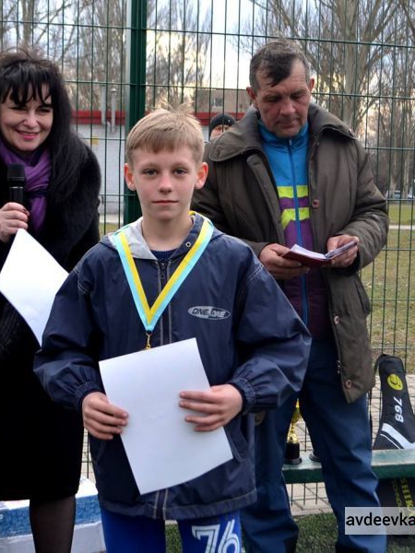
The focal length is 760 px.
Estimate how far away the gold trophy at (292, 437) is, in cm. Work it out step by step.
Edges: (296, 401), (296, 465)
Real size ≈ 30.7 cm
Size in pixels = 465 - 401 = 64 px
Depth = focal length * real size / size in pixels = 760 * 30.7 / 64 = 364.6 cm
